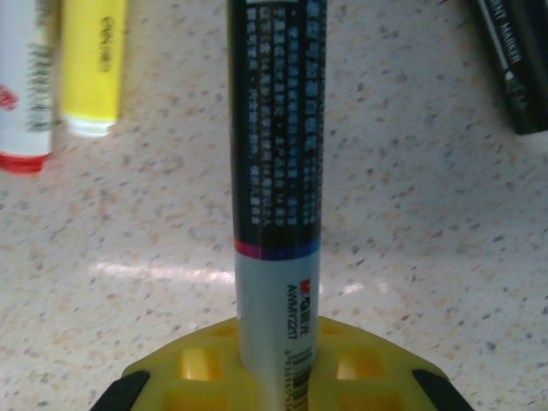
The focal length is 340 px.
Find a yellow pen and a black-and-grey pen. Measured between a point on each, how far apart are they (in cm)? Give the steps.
Yellow pen: pixel (92, 64), depth ≈ 9.4 cm
Black-and-grey pen: pixel (276, 171), depth ≈ 5.2 cm
Difference across the image ≈ 6.3 cm
Depth difference = 9.4 − 5.2 = 4.2 cm
Distance = √(difference across the image² + depth difference²) = √(6.3² + 4.2²) = 7.6 cm
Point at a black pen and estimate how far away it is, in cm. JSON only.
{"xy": [514, 68], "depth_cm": 8.7}
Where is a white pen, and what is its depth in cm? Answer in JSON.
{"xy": [26, 77], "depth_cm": 9.8}
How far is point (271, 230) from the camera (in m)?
0.054
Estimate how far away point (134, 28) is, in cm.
10.3
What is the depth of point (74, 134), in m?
0.114
